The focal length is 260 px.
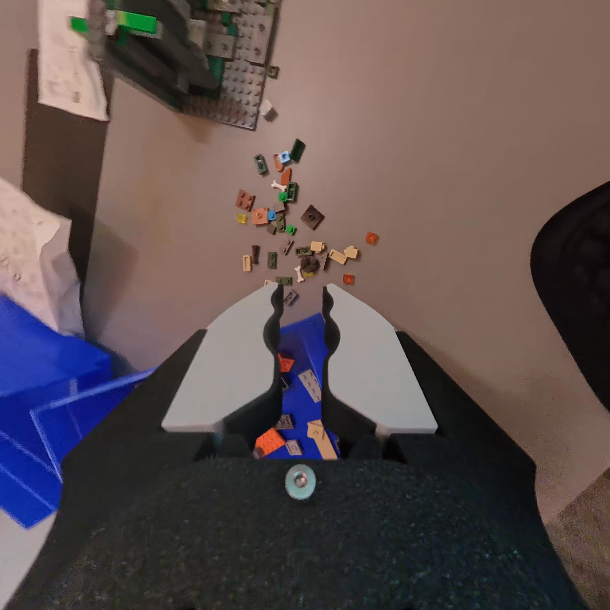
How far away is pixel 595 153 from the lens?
168 mm

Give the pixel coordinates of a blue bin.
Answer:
(307,333)

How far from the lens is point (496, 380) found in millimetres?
212

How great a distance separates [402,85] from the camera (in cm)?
19.4

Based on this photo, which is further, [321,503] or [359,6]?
[359,6]

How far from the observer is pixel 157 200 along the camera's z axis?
0.283 metres

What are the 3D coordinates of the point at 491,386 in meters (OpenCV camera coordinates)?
(0.155, 0.068, 0.214)

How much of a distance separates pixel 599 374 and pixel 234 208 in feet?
1.057

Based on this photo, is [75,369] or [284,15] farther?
[75,369]

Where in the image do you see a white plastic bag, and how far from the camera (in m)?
(30,257), 0.291 m

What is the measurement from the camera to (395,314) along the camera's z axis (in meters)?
0.228

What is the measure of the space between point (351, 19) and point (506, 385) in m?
0.313

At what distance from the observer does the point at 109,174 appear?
0.971 ft

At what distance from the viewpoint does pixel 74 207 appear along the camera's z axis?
1.058ft

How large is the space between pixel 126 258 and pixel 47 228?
0.073 m

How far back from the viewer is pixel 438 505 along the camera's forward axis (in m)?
0.046

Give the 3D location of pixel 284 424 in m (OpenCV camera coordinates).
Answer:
(-0.023, 0.130, 0.278)

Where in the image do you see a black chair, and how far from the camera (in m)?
(577, 280), 0.168 m

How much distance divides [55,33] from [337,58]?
313 mm

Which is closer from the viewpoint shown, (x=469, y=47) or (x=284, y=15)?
(x=469, y=47)
